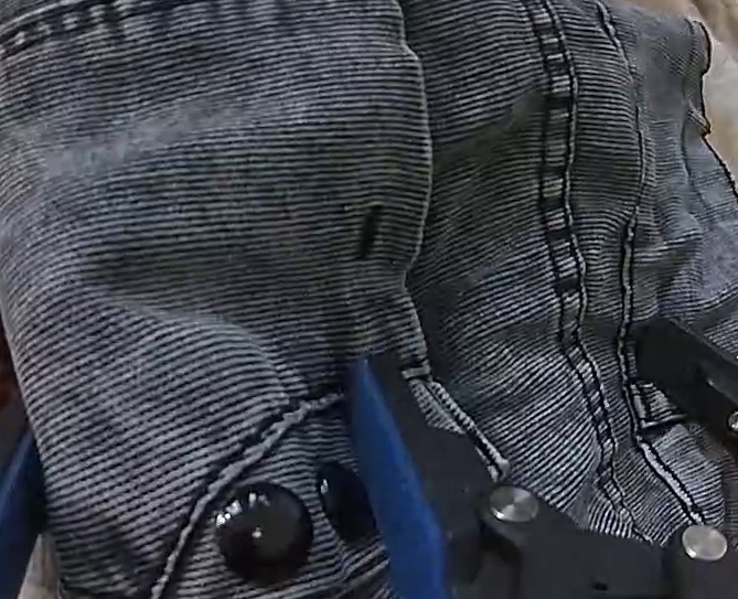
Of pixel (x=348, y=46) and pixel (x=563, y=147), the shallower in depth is pixel (x=348, y=46).
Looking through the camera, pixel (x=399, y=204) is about 12.4 cm away.
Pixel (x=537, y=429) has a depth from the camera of 14.0 cm.
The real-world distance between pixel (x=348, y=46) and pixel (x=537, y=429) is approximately 8.6 cm.
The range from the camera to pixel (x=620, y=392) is 16.1 cm.
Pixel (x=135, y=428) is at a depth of 9.1 cm.
